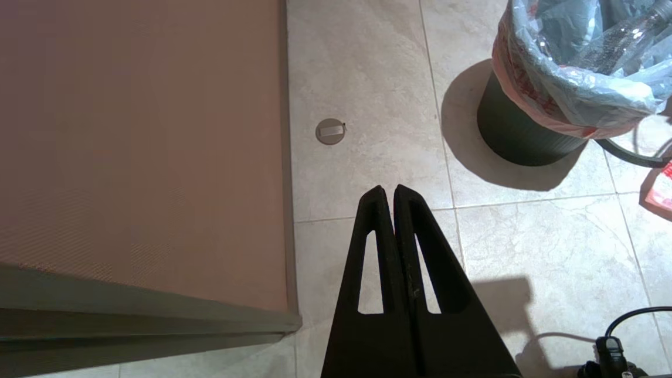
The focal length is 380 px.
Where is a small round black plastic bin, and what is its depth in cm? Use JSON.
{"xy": [523, 142], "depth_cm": 65.7}
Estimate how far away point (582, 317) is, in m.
0.65
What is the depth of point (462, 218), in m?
0.71
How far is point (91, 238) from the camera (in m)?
0.18
